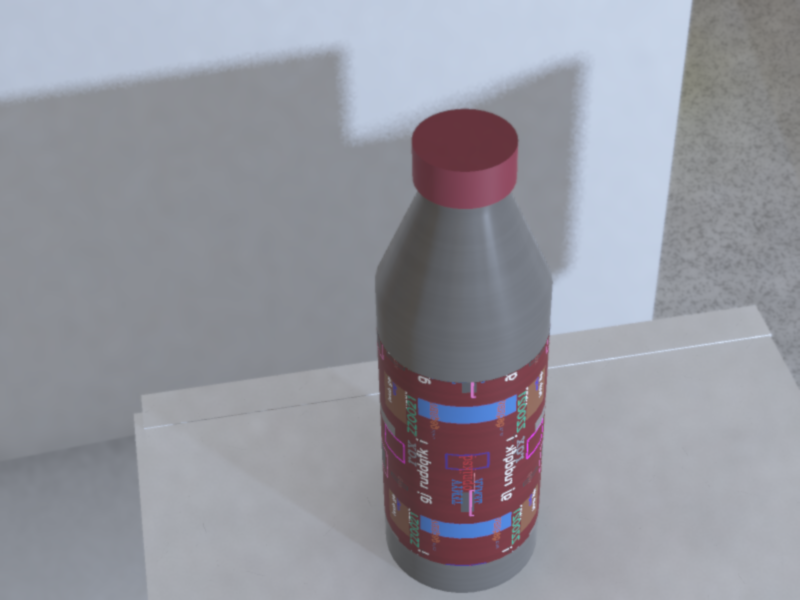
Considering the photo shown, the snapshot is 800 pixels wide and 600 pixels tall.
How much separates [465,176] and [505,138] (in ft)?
0.063

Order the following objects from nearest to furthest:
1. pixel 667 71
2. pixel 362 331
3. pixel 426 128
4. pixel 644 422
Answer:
pixel 426 128 < pixel 644 422 < pixel 667 71 < pixel 362 331

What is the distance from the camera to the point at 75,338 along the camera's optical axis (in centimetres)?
89.6

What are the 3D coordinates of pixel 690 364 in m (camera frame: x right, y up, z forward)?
(0.115, -0.026, 0.597)

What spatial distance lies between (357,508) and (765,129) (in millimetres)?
2090

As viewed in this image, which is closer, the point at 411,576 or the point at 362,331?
the point at 411,576

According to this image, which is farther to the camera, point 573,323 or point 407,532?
point 573,323

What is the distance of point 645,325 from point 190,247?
0.344 meters

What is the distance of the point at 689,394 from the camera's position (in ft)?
1.919

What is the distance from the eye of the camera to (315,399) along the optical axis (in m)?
0.586

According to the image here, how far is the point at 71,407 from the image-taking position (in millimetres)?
932

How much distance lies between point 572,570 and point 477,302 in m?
0.136

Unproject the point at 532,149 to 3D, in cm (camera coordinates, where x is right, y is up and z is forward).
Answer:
(7.8, 8.9, 88.9)

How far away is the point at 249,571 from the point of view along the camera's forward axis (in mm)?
526

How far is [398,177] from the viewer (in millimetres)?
877

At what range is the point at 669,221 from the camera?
233.4 cm

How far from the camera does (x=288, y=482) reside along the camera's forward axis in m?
0.556

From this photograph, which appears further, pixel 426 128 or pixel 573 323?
pixel 573 323

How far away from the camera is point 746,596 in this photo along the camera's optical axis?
20.21 inches

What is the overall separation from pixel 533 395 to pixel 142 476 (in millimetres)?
170

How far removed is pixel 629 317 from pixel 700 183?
4.756ft

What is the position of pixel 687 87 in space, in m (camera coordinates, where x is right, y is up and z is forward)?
(0.498, 0.368, 2.603)

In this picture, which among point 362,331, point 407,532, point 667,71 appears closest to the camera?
point 407,532
